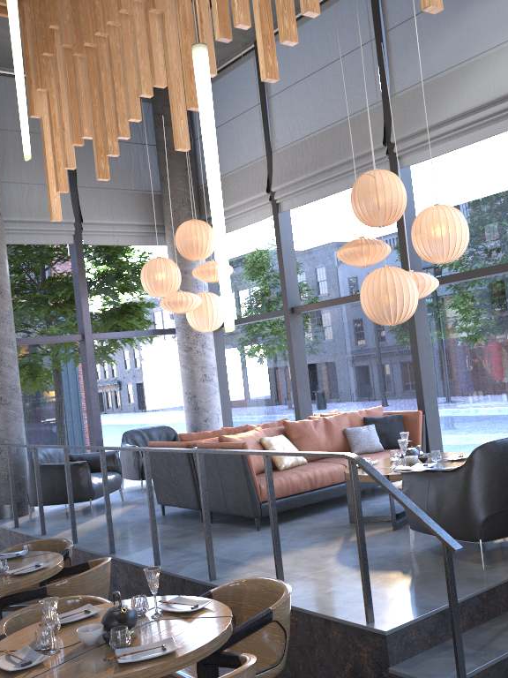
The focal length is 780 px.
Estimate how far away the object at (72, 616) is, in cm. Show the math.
Opposite edges: (47, 622), (103, 610)
Actual size: about 27.8 cm
Apparent size = sqrt((103 - 47)^2 + (622 - 610)^2) = 57 px
Distance from the camera = focal length * actual size / apparent size = 780 * 27.8 / 57 = 380.4 cm
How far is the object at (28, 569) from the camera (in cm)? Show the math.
Opposite edges: (7, 574), (47, 563)
Actual size: about 26.5 cm
Apparent size = sqrt((47 - 7)^2 + (574 - 563)^2) = 41 px
Distance from the camera = focal length * actual size / apparent size = 780 * 26.5 / 41 = 504.1 cm
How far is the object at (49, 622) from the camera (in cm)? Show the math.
Opposite edges: (50, 597), (51, 653)
Actual size: about 24.4 cm
Apparent size = sqrt((51 - 50)^2 + (653 - 597)^2) = 56 px
Distance from the camera = focal length * actual size / apparent size = 780 * 24.4 / 56 = 339.9 cm
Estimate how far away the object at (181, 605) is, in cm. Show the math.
Opposite edges: (157, 602), (211, 602)
Actual size: about 26.4 cm
Apparent size = 211 - 157 = 54 px
Distance from the camera = focal length * actual size / apparent size = 780 * 26.4 / 54 = 381.3 cm
